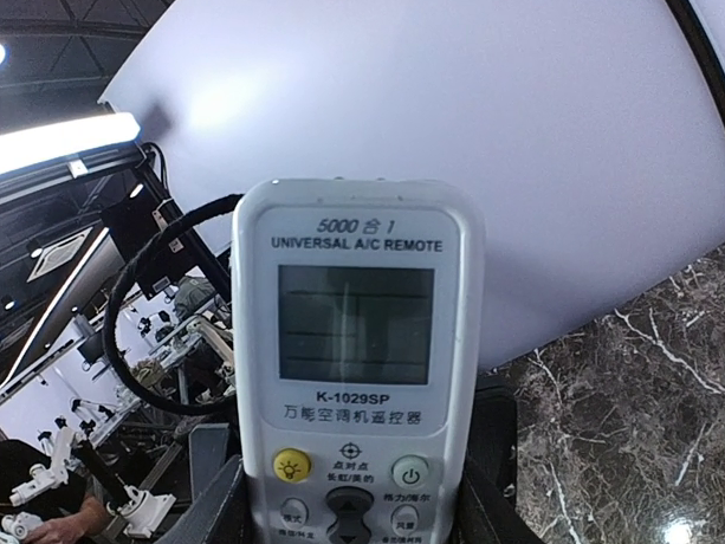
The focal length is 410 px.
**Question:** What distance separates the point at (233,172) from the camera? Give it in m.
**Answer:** about 0.721 meters

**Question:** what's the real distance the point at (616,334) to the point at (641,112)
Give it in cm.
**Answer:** about 36.6 centimeters

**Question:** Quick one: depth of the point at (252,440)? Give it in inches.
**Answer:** about 3.1 inches

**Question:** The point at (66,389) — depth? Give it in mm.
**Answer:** about 2772 millimeters

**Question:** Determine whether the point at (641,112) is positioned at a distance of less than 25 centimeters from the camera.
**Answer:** no

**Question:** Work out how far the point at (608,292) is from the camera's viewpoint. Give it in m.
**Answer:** about 0.626 meters

